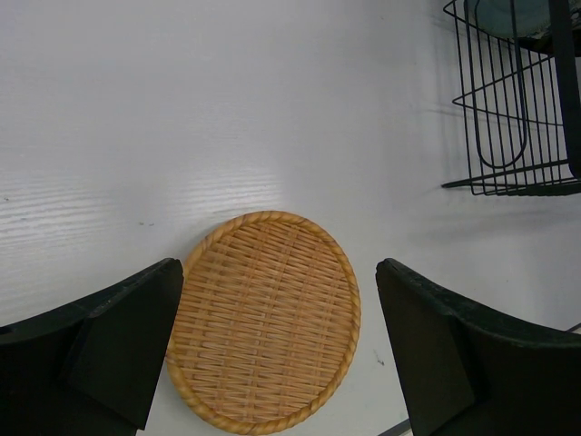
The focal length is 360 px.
If I'm looking through this camera, how far away is the surface at <123, 162>?
A: 16.8 inches
B: 27.9 inches
C: 10.1 inches
Answer: C
Is the distance from the camera to the woven plate seen at <265, 318> greater than the distance to the surface at <521, 15>?
A: Yes
B: No
Answer: B
depth of the surface at <449, 144>
A: 17.6 inches
B: 146.9 inches
C: 35.7 inches
D: 72.5 inches
Answer: A
camera to the surface at <185, 360> distance pls
A: 29.1 inches
B: 17.0 inches
C: 9.9 inches
D: 49.8 inches
Answer: C
Could you figure out which of the surface at <278, 31> and the surface at <268, 218> is farther away?
A: the surface at <278, 31>
B: the surface at <268, 218>
Answer: A
What distance separates the surface at <278, 31> from the woven plate seen at <265, 318>?
A: 15.4 inches
B: 10.3 inches
C: 23.2 inches
D: 34.8 inches
Answer: B
camera to the surface at <470, 253> distance pls
A: 11.9 inches
B: 17.8 inches
Answer: B
